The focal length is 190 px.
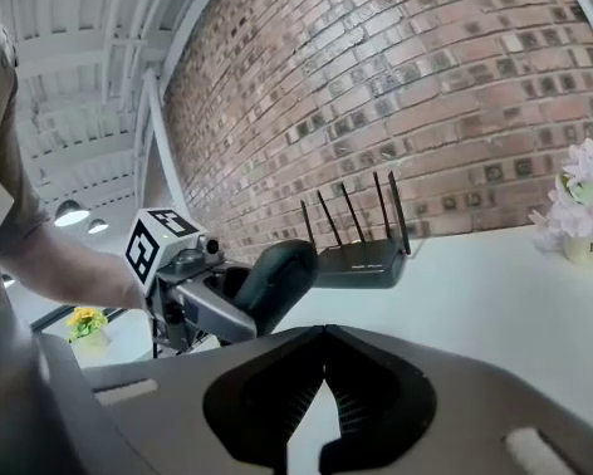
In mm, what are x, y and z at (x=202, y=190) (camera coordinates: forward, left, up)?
(1338, 697, 342)

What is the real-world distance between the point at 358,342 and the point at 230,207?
1.167 metres

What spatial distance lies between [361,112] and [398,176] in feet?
0.706

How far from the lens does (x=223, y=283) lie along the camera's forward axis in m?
0.221

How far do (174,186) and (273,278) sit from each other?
1.542 meters

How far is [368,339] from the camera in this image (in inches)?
3.20

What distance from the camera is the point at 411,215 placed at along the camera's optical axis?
476mm

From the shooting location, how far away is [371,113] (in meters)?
0.442

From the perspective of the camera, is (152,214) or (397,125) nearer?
(152,214)

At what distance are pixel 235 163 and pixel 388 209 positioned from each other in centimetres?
79.3

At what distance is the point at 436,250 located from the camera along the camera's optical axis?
386 mm

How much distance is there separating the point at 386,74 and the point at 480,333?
598 millimetres

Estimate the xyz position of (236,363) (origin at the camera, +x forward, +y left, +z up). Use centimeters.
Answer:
(6.7, 2.5, -5.0)

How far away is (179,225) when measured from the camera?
0.216 metres

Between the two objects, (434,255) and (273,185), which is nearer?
(434,255)

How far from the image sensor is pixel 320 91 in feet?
1.668

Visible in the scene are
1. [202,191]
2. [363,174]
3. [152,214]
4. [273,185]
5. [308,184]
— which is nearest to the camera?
[152,214]

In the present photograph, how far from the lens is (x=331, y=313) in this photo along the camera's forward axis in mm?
351

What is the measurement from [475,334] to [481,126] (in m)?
0.447

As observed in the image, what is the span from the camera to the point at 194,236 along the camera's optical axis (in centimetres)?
21.5

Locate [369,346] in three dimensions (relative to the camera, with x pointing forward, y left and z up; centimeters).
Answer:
(7.5, -3.2, -5.0)

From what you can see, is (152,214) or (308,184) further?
(308,184)

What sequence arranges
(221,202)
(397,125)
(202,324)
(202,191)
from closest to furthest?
(202,324) → (397,125) → (221,202) → (202,191)
